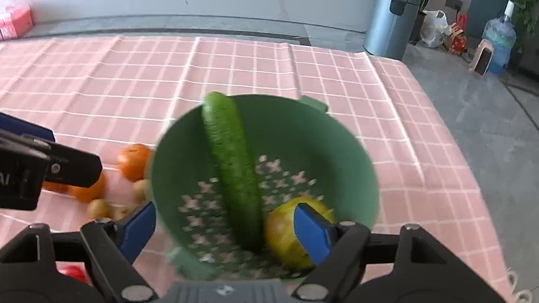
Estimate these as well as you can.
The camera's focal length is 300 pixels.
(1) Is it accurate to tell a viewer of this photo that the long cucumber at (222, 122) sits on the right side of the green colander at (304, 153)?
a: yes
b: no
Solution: b: no
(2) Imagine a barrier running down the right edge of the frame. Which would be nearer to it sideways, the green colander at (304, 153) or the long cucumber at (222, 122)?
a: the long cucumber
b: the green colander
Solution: b: the green colander
